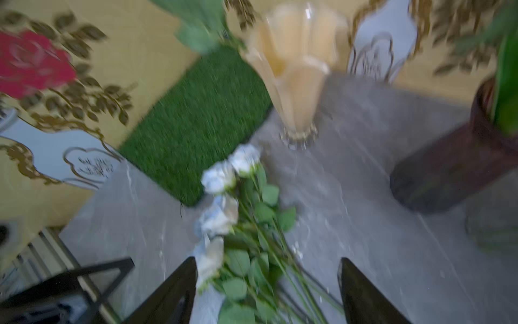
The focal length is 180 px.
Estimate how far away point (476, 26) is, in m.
0.32
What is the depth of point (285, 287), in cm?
32.5
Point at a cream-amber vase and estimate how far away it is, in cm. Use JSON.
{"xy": [290, 33], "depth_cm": 28.7}
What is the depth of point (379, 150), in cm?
39.9
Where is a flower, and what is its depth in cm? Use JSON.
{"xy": [218, 177], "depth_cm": 36.0}
